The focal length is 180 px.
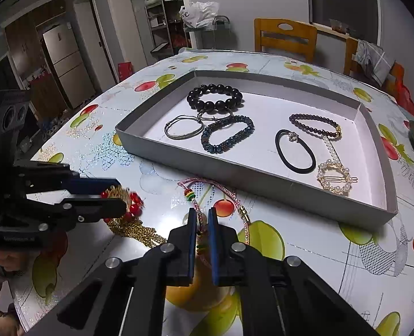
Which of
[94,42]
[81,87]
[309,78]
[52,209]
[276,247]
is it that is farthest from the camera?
[81,87]

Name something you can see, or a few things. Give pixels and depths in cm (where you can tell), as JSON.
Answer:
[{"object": "grey tray", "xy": [231, 178], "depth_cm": 14.1}, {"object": "pink cord bracelet", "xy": [200, 184]}]

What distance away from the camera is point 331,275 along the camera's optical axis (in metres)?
0.089

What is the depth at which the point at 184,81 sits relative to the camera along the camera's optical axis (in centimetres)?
27.1

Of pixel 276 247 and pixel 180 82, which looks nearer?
pixel 276 247

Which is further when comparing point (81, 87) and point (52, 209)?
point (81, 87)

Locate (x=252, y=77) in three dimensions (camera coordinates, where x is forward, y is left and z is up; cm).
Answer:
(24.7, -7.3, 14.4)

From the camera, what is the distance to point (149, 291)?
0.050 meters

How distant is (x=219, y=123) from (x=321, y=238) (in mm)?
167

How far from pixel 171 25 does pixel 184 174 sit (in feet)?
8.351

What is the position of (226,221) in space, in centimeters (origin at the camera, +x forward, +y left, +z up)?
(13.4, -1.5, -4.2)

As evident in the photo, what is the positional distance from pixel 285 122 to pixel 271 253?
0.164 meters

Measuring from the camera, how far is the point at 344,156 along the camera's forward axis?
0.522 ft

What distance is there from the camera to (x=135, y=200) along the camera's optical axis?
0.151 metres

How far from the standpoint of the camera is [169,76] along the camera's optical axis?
0.381 metres

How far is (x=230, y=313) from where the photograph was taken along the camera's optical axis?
0.086 meters

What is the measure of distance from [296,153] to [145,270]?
0.569ft

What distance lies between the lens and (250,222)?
0.131 metres
